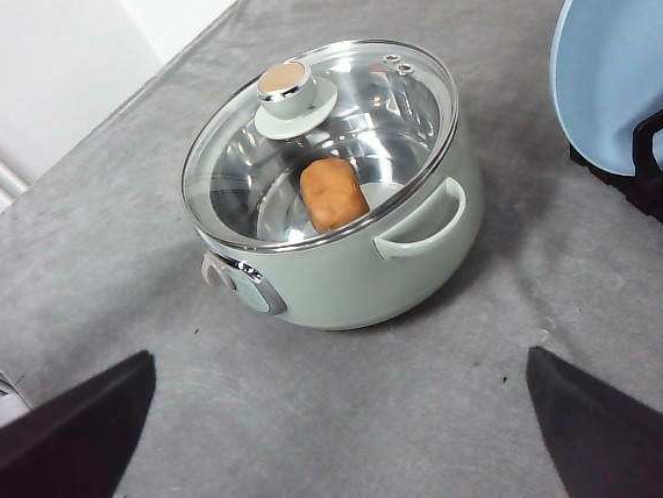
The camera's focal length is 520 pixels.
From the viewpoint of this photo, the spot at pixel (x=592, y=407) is 9.5 cm away.
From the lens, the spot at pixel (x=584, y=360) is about 38.2 cm away.
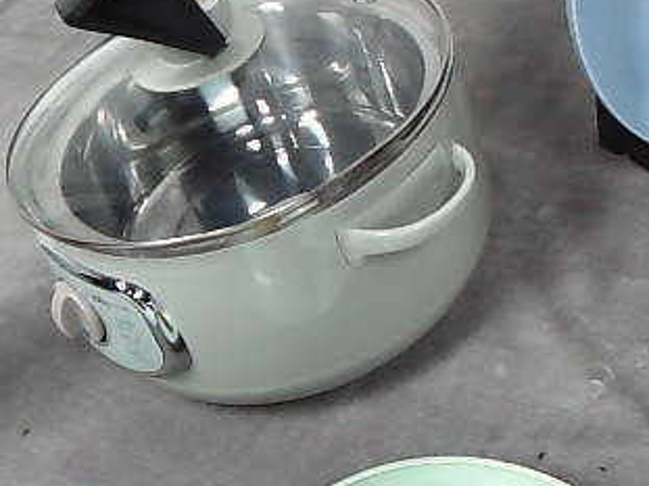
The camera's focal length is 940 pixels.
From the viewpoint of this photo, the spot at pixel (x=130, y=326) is 46.0 cm away.
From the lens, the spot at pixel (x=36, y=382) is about 58.1 cm away.
